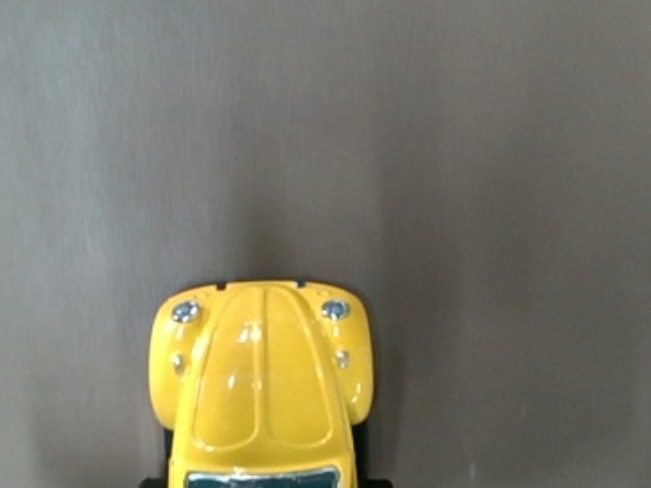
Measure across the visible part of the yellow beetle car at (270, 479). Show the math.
Real span ≈ 3.5 cm
Opposite edges: (169, 479), (355, 479)
Span in the image = 355 - 169 = 186 px
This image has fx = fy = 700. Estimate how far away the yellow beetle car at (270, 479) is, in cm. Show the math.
Depth = focal length * real span / span in the image = 700 * 3.5 / 186 = 13.2 cm
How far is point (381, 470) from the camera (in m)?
0.162
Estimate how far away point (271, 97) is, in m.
0.152
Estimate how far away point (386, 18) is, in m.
0.151
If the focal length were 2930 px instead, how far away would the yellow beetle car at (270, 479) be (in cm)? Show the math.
Depth = focal length * real span / span in the image = 2930 * 3.5 / 186 = 55.1 cm
